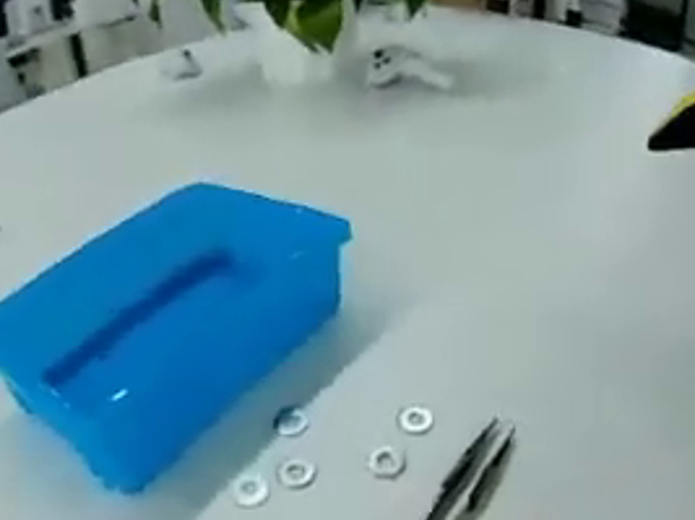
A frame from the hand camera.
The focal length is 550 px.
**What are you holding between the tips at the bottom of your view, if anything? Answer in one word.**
Nothing

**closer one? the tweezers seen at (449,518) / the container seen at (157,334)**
tweezers

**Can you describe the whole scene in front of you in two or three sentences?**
A white, curved-edged table holds a blue plastic container on the left, with several small silver rings that look like washers or nuts near it. A pair of slender metallic tips points in from the bottom of the view, and a black and yellow object pokes in at the right. Toward the back of the table are a plant with green leaves and a couple of small pale objects.

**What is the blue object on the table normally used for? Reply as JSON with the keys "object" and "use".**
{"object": "blue plastic container", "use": "holding or storing items"}

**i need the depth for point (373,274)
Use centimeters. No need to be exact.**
34

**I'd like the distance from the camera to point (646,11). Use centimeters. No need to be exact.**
503

